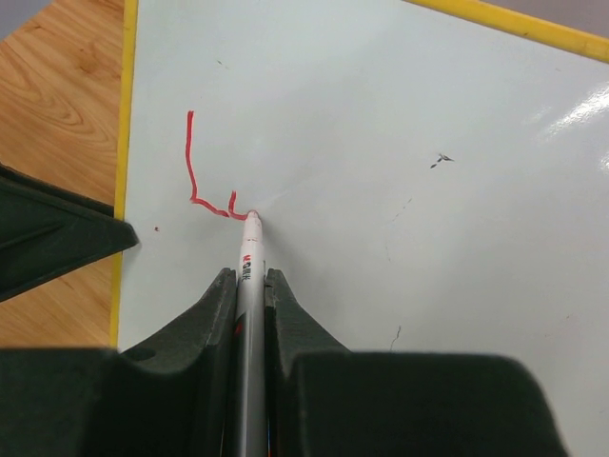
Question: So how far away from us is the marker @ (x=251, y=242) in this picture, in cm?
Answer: The camera is separated from the marker @ (x=251, y=242) by 15.6 cm.

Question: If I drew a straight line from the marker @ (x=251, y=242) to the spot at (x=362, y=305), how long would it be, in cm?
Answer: The distance from the marker @ (x=251, y=242) to the spot at (x=362, y=305) is 7.0 cm.

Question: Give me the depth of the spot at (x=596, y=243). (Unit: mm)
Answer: The spot at (x=596, y=243) is at a depth of 154 mm.

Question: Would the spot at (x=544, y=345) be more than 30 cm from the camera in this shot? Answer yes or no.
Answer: No.

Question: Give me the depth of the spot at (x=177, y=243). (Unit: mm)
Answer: The distance between the lens and the spot at (x=177, y=243) is 210 mm.

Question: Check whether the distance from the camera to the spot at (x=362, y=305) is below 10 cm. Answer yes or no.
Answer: No.

